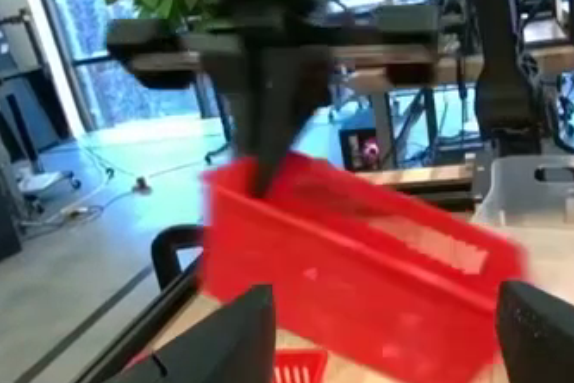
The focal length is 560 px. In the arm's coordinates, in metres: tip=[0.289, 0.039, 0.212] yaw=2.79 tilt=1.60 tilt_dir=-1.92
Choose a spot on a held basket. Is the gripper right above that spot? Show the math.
Held basket: pixel (354, 283)
Going straight down, the gripper lands: below the picture
Gap right in the picture ~ -0.009 m
Gap up in the picture ~ 0.110 m
Picture right, in the arm's axes = (cos(yaw), sin(yaw)) = (cos(2.79), sin(2.79)) = (-0.939, 0.344)
Picture up, in the arm's axes = (-sin(yaw), cos(yaw)) = (-0.344, -0.939)
Move = gap right * picture right + gap up * picture up = -0.009 * (-0.939, 0.344) + 0.110 * (-0.344, -0.939) = (-0.029, -0.106) m
Target = tip + move = (0.289, 0.039) + (-0.029, -0.106) = (0.260, -0.067) m
Length of the move = sqrt((-0.029)**2 + (-0.106)**2) = 0.110 m
Lined up (within 0.02 m)? 0.110 >= 0.02, so no
